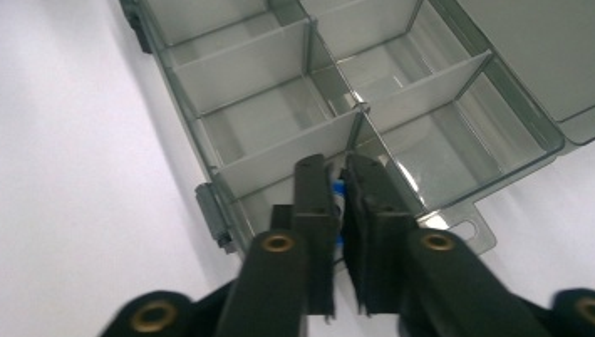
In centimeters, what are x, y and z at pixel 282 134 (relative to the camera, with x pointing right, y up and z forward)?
(-0.8, 1.7, 18.6)

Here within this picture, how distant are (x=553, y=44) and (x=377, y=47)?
102 mm

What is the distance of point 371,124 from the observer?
0.154 metres

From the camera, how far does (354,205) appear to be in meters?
0.084

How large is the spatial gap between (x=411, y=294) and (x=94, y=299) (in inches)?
5.88

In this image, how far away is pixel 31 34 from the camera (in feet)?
0.676

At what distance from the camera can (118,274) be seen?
16.5 cm

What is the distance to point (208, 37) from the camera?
0.204 metres

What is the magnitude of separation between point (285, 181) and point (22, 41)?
0.561 ft

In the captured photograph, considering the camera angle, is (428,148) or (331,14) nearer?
(331,14)

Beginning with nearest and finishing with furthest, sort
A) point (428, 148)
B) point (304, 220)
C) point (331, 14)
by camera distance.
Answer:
point (304, 220), point (331, 14), point (428, 148)

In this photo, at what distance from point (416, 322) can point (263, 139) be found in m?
0.132

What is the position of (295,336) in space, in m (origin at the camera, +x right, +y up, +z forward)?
(0.000, -0.022, 0.049)

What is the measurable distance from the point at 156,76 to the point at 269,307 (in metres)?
0.175

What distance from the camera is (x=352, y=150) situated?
0.179 metres

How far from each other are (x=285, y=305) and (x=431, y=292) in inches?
0.90

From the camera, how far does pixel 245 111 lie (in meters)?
0.188

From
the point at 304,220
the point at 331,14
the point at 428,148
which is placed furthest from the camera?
the point at 428,148

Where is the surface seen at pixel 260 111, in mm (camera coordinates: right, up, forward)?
(-19, 30, 189)

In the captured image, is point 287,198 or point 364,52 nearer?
point 287,198

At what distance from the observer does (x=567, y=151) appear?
0.179m

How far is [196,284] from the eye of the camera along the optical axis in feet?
0.535

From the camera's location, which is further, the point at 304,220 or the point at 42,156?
the point at 42,156
